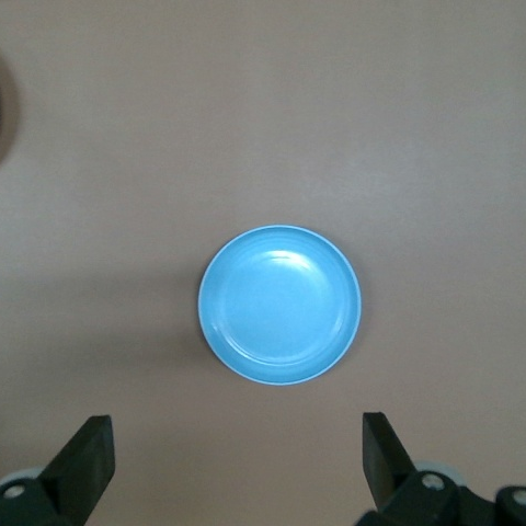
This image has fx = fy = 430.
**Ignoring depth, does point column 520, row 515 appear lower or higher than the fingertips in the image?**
Lower

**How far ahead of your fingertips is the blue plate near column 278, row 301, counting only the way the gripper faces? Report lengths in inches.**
14.5 in

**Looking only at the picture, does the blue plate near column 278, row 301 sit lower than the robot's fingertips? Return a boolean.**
False

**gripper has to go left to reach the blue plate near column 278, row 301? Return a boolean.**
False

